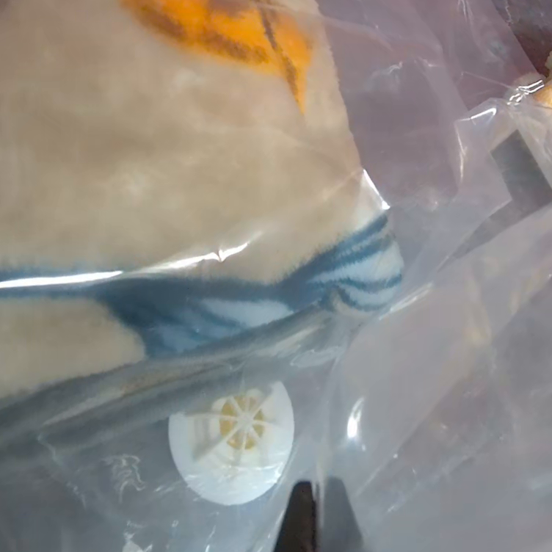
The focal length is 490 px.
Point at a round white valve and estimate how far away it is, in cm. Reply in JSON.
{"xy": [232, 440], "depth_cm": 19.6}
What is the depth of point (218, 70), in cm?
14.0
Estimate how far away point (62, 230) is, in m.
0.108
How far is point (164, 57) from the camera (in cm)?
13.1
